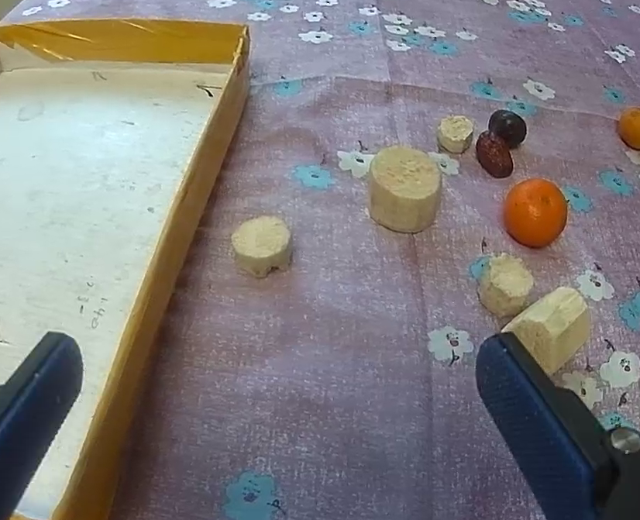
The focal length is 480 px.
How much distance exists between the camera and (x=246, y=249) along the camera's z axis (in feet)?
0.701

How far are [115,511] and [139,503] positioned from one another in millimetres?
10

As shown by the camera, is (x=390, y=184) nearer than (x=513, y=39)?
Yes

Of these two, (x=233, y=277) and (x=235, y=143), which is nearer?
(x=233, y=277)

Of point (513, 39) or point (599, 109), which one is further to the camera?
point (513, 39)

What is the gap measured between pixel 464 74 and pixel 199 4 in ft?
0.832

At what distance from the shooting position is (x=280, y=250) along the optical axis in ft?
0.699

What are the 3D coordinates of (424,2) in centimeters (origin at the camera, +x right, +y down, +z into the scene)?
(10.9, -25.1, 41.7)

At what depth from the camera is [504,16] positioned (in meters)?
0.412

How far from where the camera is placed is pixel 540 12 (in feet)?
1.409

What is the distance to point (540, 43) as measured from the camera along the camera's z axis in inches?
15.07

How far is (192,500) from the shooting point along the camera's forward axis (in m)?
0.159

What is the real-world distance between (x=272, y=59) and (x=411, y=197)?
0.184m

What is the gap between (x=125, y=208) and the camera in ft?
0.783

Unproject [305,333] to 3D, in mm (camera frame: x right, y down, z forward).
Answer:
(-6, 32, 205)

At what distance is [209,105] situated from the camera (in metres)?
0.295

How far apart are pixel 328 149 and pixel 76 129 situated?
167 millimetres
